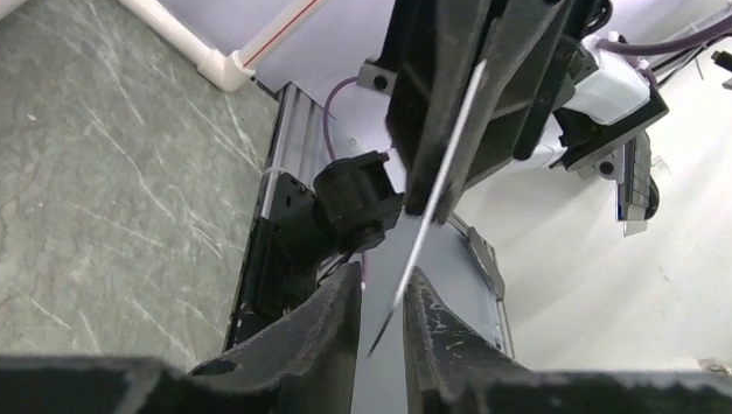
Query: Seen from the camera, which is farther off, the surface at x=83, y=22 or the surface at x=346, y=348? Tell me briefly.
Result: That would be the surface at x=83, y=22.
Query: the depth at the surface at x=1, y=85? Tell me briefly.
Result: Around 41.3 centimetres.
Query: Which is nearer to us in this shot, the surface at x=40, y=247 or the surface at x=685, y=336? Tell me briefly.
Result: That would be the surface at x=40, y=247.
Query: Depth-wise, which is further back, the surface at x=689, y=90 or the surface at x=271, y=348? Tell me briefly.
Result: The surface at x=689, y=90, it's more distant.
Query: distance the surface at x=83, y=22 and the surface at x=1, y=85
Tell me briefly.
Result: Approximately 12.9 centimetres.
